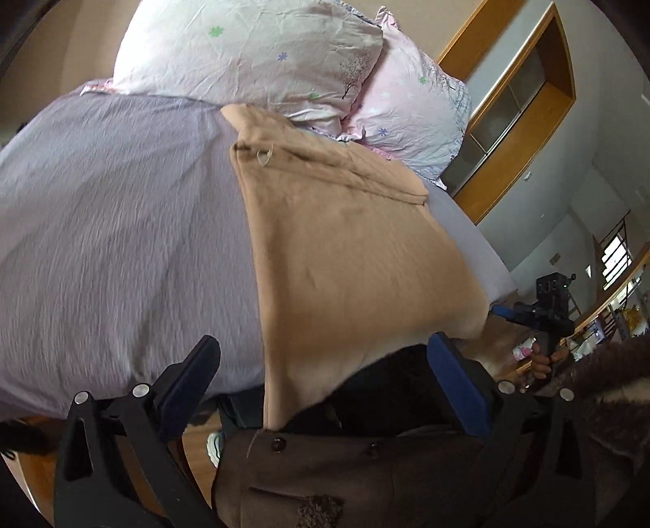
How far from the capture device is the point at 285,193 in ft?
0.883

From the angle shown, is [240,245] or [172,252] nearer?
[172,252]

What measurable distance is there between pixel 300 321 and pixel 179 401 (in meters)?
0.113

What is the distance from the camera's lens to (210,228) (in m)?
0.188

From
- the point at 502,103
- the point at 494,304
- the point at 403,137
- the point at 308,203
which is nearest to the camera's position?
the point at 308,203

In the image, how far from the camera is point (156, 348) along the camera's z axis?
113mm

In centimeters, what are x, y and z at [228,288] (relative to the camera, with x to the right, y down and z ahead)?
(-6.5, 1.6, 16.3)

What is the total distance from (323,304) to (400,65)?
2.169ft

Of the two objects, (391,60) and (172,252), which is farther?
(391,60)

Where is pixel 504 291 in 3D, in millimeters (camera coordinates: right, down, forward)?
(425, 64, 477)

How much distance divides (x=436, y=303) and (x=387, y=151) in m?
0.547

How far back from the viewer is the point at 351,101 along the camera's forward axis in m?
0.519

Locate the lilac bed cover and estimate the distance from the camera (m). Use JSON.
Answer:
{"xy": [121, 227], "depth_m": 0.141}

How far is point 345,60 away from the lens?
409 millimetres

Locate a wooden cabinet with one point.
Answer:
(524, 121)

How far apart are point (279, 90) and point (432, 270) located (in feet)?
1.379

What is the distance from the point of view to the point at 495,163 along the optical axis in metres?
1.553

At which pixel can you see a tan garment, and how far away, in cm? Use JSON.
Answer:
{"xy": [341, 243], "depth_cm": 26.0}

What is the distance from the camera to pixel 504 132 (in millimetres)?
1436

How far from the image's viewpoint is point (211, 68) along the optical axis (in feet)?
0.974
